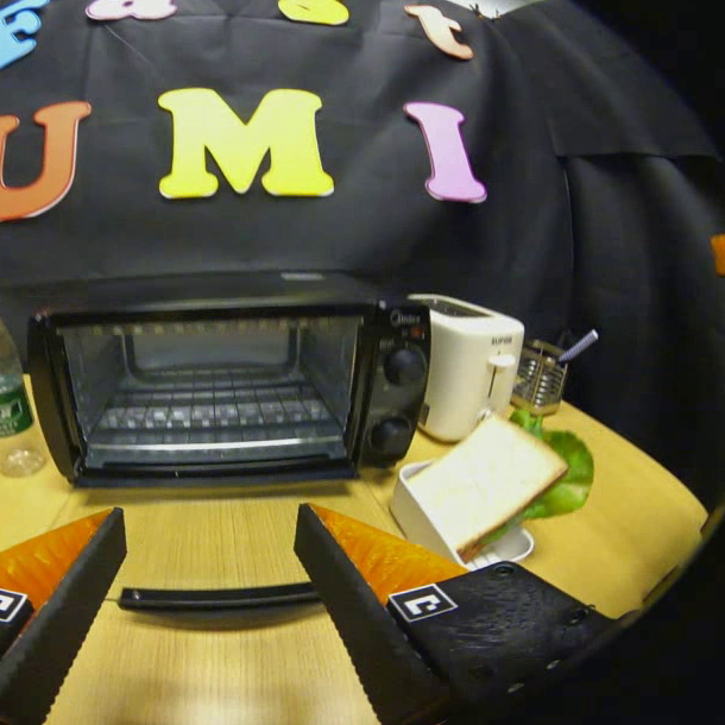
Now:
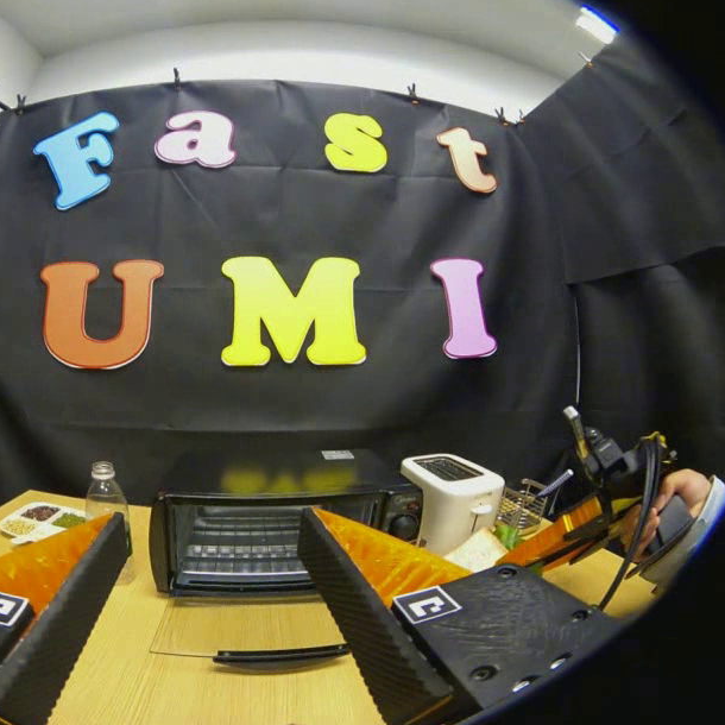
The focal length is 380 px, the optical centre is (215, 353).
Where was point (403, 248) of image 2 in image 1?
[371, 89]
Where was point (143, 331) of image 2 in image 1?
[67, 170]
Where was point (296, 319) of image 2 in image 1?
[248, 147]
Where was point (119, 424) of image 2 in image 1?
[45, 279]
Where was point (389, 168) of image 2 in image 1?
[351, 23]
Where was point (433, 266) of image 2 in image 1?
[407, 107]
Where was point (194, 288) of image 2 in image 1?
[126, 122]
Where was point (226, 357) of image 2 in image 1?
[165, 188]
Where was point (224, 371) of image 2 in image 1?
[163, 204]
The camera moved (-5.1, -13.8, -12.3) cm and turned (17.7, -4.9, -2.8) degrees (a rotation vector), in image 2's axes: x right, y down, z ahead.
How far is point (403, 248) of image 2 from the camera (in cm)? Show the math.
Match in image 1: (371, 89)
Lens distortion: too large to triangulate
Depth ≈ 86.1 cm
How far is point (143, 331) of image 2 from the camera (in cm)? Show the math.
Match in image 1: (67, 170)
Lens distortion: too large to triangulate
Depth ≈ 87.6 cm
